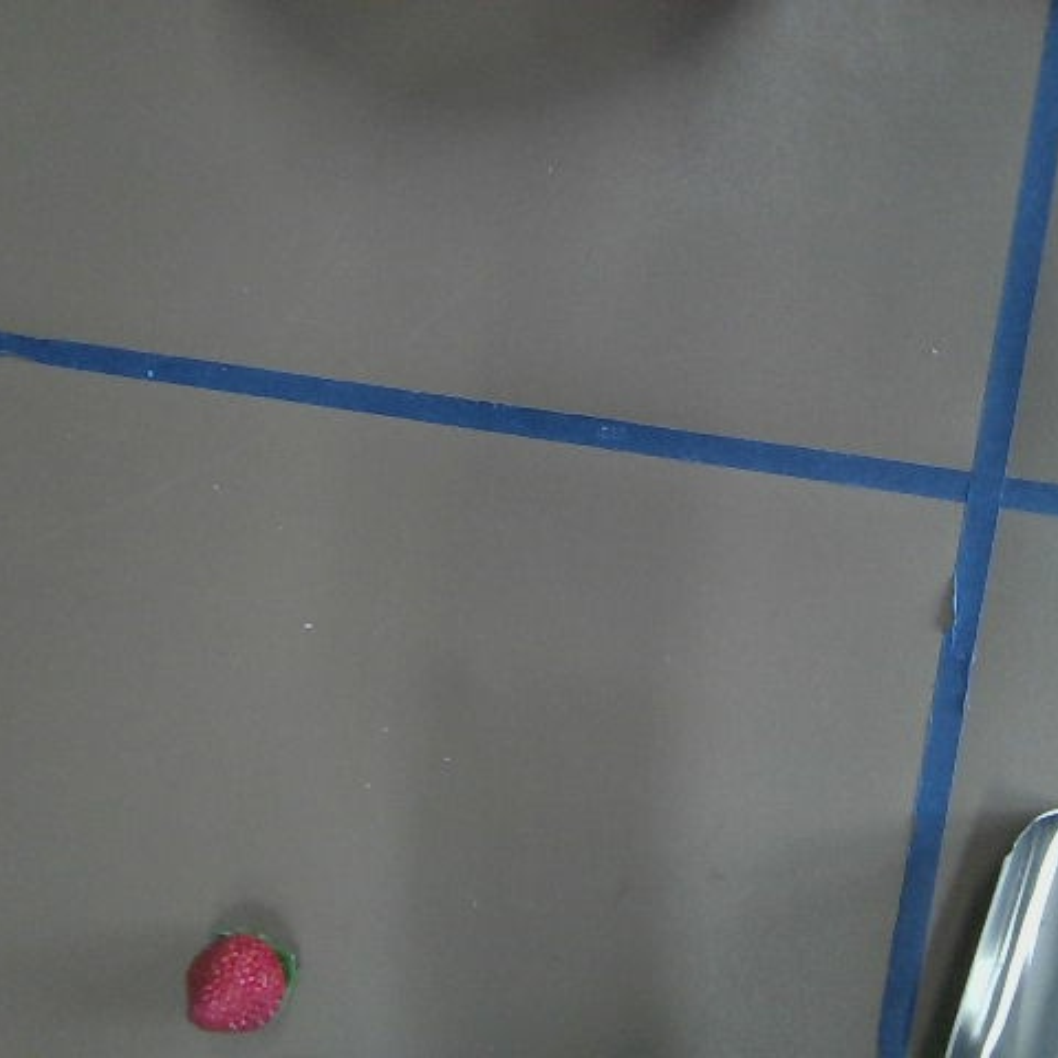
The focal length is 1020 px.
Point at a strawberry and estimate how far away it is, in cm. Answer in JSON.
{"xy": [241, 979], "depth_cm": 33.3}
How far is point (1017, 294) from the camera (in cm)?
32.5
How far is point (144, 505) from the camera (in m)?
0.364
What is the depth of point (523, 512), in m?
0.345
